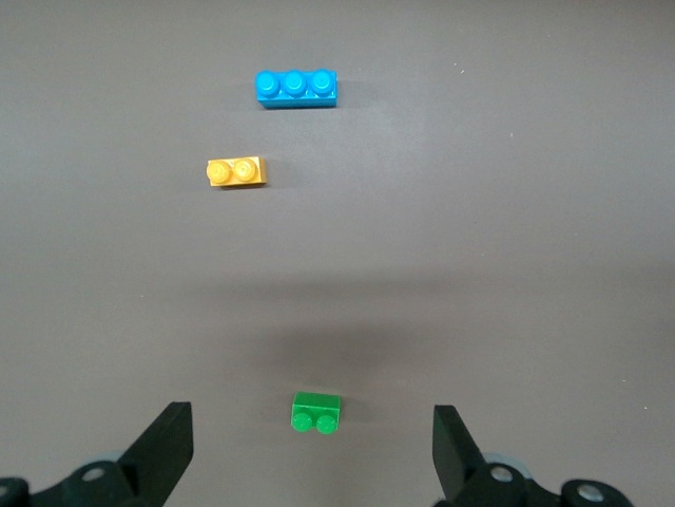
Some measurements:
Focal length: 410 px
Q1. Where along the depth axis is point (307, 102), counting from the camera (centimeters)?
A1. 50 centimeters

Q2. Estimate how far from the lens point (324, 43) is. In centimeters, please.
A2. 51 centimeters

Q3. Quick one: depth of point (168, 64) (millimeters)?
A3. 513 millimeters

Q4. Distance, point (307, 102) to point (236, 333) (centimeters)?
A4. 32 centimeters

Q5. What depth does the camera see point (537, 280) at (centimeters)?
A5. 55 centimeters

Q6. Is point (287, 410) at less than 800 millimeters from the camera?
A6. yes

